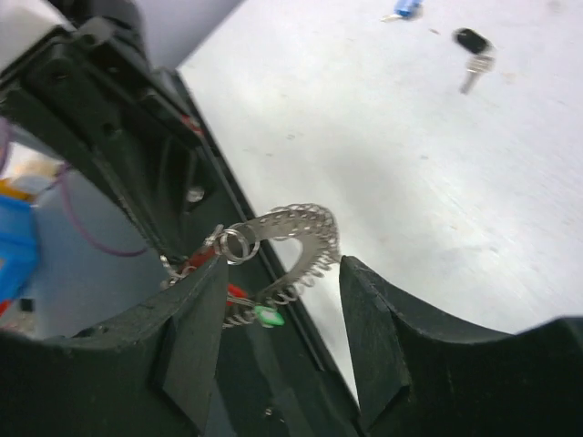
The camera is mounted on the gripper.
How far off are the gripper fingertips from the black key @ (475, 43)? Round it.
0.43 m.
